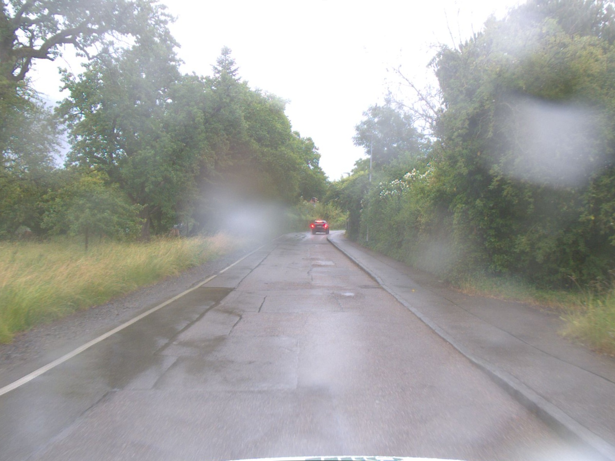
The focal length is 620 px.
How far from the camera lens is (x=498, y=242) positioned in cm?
1445

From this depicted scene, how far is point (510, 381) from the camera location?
19.7 ft

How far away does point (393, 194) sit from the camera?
2626 cm

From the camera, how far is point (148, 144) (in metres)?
26.6

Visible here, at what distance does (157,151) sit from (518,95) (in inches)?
666

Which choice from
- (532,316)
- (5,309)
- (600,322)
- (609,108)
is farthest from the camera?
(609,108)

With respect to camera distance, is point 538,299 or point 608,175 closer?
point 608,175

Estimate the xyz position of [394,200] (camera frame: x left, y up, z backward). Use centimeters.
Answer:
(-362, 120, -2576)

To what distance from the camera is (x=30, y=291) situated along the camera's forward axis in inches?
398

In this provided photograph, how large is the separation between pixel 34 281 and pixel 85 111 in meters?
20.7

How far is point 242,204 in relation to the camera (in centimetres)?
3991

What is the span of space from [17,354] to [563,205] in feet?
36.3

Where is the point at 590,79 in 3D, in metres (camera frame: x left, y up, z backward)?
(-6.36, 3.24, -13.79)

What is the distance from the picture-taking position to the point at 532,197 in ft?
47.7

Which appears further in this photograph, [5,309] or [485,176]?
[485,176]

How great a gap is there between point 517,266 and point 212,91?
57.4 feet

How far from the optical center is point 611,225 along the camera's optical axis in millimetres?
12304

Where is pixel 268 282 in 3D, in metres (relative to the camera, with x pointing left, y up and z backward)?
(1.04, -1.32, -16.67)

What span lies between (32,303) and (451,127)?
914 centimetres

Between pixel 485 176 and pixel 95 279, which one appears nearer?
pixel 95 279

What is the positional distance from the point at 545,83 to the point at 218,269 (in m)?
12.2

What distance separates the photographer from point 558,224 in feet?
44.8

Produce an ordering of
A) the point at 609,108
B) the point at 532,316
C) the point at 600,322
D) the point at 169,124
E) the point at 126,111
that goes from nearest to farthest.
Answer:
1. the point at 600,322
2. the point at 532,316
3. the point at 609,108
4. the point at 126,111
5. the point at 169,124
